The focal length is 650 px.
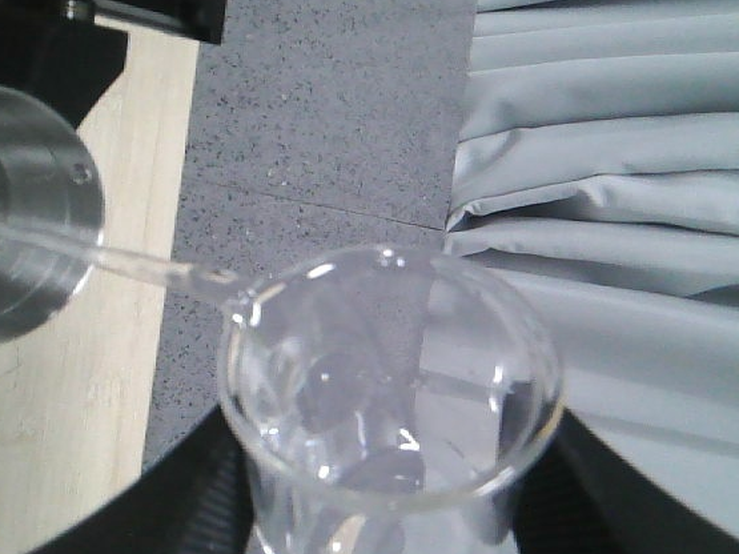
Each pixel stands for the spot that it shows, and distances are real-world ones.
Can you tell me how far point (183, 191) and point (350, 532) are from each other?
0.263 m

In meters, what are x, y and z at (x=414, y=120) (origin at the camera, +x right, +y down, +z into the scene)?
(0.037, -0.127, 0.525)

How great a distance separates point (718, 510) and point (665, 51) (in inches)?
14.06

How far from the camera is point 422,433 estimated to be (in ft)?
0.458

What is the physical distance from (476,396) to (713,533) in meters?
0.069

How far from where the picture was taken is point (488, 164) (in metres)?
0.584

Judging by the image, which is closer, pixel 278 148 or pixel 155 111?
pixel 155 111

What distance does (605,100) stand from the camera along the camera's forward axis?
524mm

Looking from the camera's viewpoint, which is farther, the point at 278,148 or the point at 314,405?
the point at 278,148

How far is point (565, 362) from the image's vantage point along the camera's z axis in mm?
552

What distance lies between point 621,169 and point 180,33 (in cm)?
40.0

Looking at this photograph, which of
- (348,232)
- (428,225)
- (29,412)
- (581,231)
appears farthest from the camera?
(428,225)

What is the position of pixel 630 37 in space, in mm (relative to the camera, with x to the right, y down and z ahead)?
(207, -189, 507)

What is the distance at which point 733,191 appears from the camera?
1.491 feet

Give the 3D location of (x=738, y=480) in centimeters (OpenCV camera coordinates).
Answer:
(28.5, 15.7, 50.3)

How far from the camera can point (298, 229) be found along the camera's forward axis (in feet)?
1.391

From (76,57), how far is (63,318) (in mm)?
167

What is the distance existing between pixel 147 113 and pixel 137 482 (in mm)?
243

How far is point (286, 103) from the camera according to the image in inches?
15.59

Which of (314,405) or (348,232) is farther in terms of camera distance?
(348,232)

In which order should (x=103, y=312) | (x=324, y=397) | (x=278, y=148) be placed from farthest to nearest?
(x=278, y=148) > (x=103, y=312) > (x=324, y=397)

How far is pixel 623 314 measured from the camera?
50.3cm

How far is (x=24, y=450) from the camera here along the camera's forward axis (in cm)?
27.2
